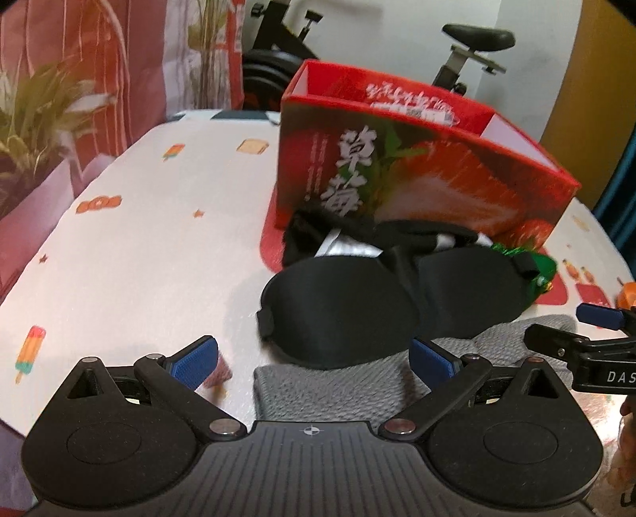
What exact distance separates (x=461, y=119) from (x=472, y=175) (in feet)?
0.77

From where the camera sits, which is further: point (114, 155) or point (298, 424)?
point (114, 155)

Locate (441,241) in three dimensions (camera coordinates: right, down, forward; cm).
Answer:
(11.5, -2.4, 24.7)

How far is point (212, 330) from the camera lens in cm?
20.0

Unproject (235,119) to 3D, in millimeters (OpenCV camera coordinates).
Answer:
(-138, -265, 472)

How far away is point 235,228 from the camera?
27.2 centimetres

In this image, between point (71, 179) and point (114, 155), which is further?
point (114, 155)

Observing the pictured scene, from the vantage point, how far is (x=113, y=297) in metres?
0.20

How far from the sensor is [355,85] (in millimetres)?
359

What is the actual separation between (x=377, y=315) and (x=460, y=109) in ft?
1.20

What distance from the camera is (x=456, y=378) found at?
0.08 m

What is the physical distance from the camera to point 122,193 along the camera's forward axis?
292mm

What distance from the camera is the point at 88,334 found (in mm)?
176

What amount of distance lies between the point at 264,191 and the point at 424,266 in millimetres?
188

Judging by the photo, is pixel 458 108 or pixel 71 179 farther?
pixel 458 108

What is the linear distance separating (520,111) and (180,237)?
3.370 feet

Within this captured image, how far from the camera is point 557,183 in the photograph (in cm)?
20.6
